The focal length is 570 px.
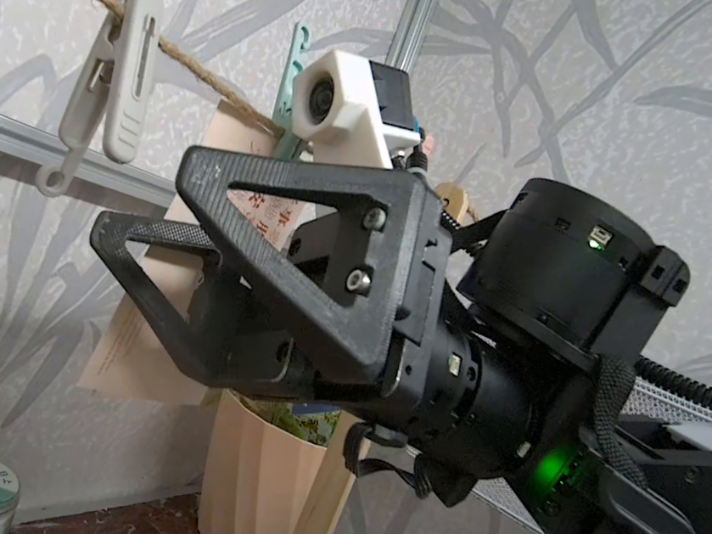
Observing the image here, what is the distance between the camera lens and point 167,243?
23.1 centimetres

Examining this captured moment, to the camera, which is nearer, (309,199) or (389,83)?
(309,199)

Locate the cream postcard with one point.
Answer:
(131, 357)

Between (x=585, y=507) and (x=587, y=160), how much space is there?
0.654 metres

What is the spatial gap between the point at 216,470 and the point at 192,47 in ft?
1.589

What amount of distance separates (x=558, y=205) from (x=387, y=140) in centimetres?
7.5

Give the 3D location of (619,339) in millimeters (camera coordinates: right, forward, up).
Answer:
(103, 269, -28)

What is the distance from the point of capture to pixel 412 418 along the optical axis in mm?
226

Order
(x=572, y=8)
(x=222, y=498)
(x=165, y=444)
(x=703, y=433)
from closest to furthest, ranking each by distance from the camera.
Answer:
(x=703, y=433) → (x=222, y=498) → (x=165, y=444) → (x=572, y=8)

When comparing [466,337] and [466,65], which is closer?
[466,337]

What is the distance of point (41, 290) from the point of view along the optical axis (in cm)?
55.9

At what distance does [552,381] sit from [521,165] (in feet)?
2.100

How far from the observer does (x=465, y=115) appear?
92.2 centimetres

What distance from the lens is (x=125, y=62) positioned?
0.564 feet

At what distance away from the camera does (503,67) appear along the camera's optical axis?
2.973 feet

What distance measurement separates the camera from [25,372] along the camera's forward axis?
0.571 m

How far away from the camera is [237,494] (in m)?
0.678

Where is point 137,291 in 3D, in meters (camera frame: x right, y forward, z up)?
(-0.088, 0.216, -0.009)
